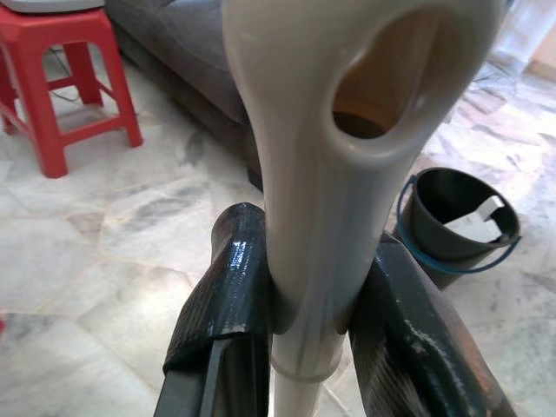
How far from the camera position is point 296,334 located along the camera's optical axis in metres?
0.079

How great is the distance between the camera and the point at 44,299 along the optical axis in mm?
791

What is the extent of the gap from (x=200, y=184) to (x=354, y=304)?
105.1 centimetres

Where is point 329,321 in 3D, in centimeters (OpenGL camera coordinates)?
(1.1, -2.4, -7.4)

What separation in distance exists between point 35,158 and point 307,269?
1.222m

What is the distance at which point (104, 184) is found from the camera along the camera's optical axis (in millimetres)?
1018

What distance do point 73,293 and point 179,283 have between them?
237 millimetres

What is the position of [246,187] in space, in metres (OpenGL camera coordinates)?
(-0.103, 0.066, -1.116)

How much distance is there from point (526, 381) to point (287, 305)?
3.429 ft

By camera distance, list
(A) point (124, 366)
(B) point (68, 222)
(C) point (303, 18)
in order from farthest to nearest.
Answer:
1. (B) point (68, 222)
2. (A) point (124, 366)
3. (C) point (303, 18)

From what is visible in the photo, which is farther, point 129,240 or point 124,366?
point 129,240

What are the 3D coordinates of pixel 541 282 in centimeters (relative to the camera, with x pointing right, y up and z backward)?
(80.1, -22.8, -105.7)

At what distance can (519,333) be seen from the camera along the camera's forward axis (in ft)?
3.018

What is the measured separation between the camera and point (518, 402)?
31.45 inches

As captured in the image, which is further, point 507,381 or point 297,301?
point 507,381

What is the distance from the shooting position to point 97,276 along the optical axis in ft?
2.755

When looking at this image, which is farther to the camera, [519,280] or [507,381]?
[519,280]

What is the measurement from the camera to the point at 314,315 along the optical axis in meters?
0.072

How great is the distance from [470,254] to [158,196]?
0.840 meters

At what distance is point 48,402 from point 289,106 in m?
0.848

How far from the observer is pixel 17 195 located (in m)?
0.938

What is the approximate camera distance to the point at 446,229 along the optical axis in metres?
0.796

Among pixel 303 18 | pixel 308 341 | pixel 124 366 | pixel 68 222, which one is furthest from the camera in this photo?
pixel 68 222
